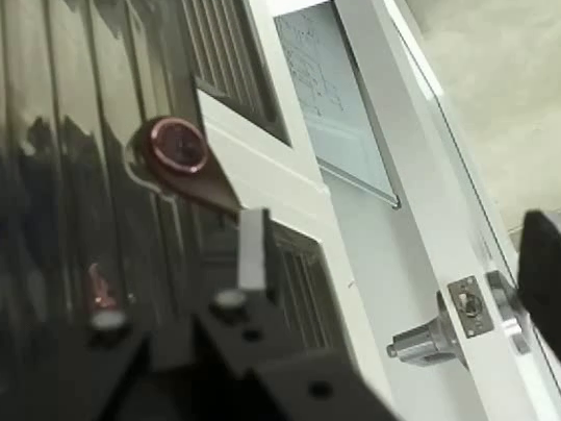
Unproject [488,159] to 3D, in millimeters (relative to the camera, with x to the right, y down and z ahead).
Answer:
(757, -186, 2803)

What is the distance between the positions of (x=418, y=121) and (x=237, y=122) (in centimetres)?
48.2

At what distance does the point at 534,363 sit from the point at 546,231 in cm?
70.9

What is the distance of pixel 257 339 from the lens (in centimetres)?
11.6

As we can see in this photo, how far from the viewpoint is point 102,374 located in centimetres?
10.5

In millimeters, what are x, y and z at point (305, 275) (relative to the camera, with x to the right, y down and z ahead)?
(13, 33, 396)

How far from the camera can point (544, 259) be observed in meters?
0.163

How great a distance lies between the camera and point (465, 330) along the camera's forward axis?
0.767 m

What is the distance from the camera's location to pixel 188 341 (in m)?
0.124

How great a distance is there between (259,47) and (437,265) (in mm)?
395

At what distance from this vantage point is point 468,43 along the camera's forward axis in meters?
2.091

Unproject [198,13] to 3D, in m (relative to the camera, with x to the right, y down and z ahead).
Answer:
(-0.049, -0.116, 0.443)

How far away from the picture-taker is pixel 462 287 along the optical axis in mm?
783

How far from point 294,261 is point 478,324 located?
1.395 ft

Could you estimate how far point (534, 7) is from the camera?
2.022m

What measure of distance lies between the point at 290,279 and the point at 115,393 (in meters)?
0.283

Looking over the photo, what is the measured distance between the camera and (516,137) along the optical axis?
2.699 m

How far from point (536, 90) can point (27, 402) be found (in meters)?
2.500
